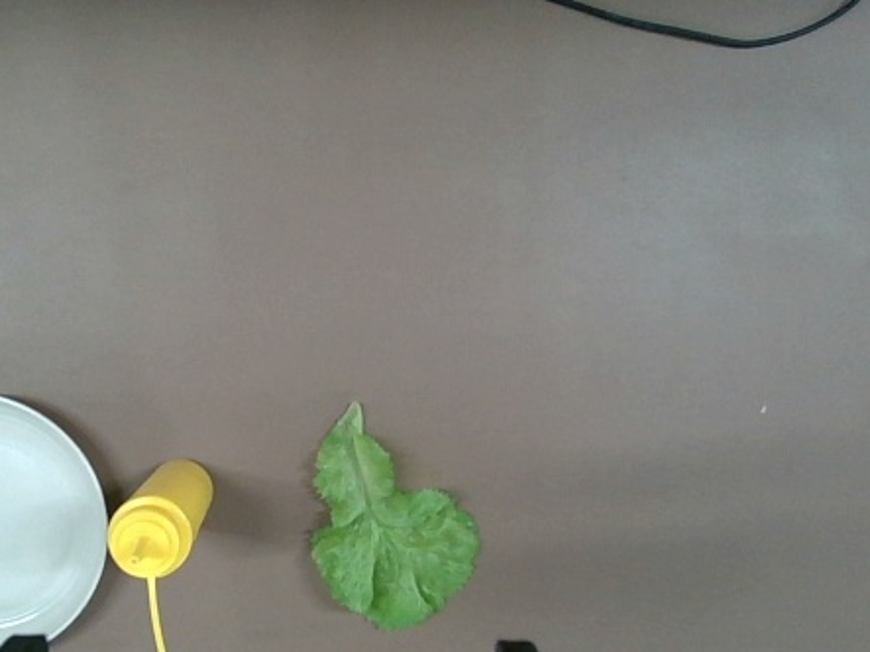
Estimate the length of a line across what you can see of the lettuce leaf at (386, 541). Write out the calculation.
Physical size ≈ 14.3 cm
Endpoints: (314, 469), (446, 600)
Apparent size = √((446 - 314)² + (600 - 469)²) = 186 px
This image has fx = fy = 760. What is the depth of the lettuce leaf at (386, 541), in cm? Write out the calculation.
Depth = focal length · physical size / apparent size = 760 · 14.3 / 186 = 58.4 cm
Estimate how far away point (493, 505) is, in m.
0.581
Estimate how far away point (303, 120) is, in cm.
55.3
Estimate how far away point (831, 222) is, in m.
0.574
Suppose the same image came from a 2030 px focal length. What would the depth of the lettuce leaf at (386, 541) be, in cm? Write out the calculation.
Depth = focal length · physical size / apparent size = 2030 · 14.3 / 186 = 156.1 cm
